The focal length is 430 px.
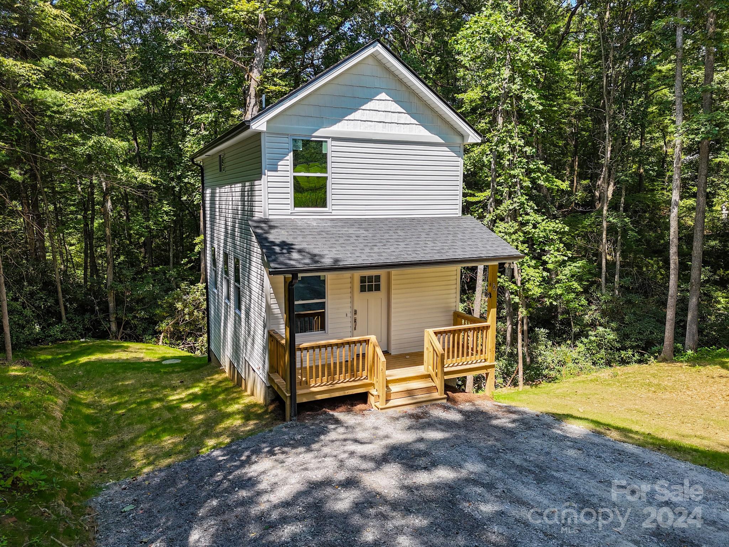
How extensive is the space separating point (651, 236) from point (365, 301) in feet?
62.9

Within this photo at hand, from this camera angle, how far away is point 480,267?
1695 centimetres

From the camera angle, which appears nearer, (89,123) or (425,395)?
(425,395)

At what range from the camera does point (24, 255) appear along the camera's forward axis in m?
19.3

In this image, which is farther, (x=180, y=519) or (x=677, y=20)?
(x=677, y=20)

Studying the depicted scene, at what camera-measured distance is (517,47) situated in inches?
592

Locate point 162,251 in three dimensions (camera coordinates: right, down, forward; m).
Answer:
(-14.06, -1.50, 29.92)

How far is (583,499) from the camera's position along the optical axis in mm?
6273

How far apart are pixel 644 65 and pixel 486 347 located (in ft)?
44.8

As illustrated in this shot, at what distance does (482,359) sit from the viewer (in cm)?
1084

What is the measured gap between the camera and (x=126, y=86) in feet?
78.2

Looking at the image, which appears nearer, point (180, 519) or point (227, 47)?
point (180, 519)

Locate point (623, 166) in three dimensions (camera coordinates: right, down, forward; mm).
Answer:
(13266, -5469, 22094)

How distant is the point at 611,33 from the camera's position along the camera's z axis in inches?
785

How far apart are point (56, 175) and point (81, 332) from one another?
282 inches

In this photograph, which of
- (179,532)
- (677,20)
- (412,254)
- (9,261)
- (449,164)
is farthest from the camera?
(9,261)

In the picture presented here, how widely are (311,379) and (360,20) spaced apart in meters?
22.2

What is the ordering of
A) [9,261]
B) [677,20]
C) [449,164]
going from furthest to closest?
[9,261], [677,20], [449,164]

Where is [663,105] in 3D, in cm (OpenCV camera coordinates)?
(1301, -732, 1875)

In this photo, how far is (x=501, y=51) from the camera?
15.5 metres

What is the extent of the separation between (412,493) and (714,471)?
5.36 m

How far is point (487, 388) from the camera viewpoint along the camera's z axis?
11195mm

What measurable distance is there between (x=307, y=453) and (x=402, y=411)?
2695 mm
